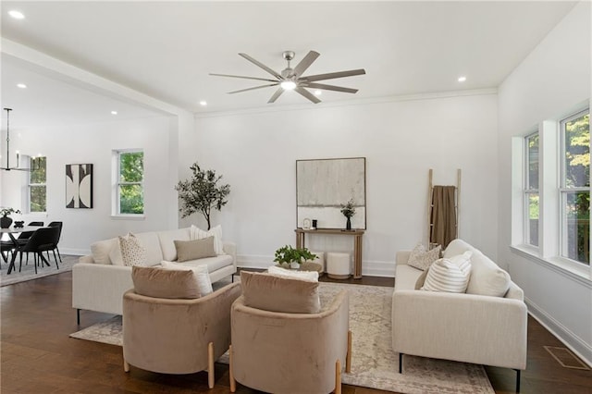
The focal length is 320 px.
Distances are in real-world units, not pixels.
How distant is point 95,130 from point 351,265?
656cm

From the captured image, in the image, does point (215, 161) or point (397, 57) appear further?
point (215, 161)

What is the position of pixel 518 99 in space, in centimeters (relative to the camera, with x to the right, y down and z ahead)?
(296, -130, 430)

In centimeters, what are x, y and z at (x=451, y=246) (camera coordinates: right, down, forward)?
(191, 61, 396)

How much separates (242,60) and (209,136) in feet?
9.75

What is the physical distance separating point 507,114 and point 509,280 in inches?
131

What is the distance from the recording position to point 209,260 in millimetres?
4613

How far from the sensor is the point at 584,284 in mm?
2811

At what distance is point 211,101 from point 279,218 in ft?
8.33

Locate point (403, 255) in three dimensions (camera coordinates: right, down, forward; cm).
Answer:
(154, 84, 461)

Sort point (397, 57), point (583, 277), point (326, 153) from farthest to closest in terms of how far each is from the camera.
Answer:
point (326, 153), point (397, 57), point (583, 277)

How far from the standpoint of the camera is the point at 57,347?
121 inches

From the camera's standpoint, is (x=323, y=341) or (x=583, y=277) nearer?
(x=323, y=341)

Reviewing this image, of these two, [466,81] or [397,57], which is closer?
[397,57]

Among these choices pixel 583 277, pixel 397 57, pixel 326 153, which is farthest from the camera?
pixel 326 153

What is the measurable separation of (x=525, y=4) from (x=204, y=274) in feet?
12.2

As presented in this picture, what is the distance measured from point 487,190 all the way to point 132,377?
5422 mm

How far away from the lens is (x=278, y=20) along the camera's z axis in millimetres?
3193

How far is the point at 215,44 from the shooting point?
12.1ft

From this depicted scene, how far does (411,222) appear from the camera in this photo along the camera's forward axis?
5602 mm

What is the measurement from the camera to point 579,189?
316 centimetres

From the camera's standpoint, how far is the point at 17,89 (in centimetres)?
526

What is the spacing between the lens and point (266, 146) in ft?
21.1
